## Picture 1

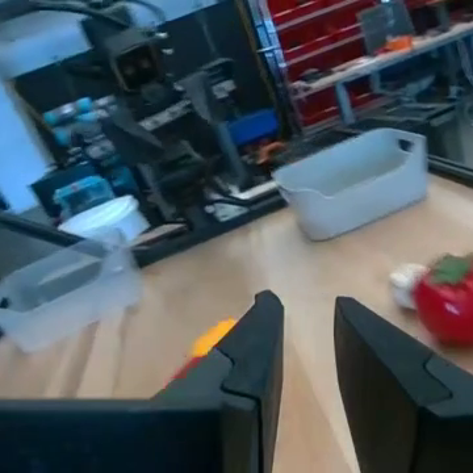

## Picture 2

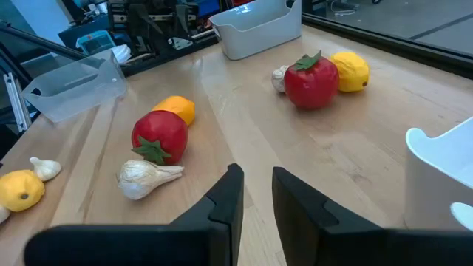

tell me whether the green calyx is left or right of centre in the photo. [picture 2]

left

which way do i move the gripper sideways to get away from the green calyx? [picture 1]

left

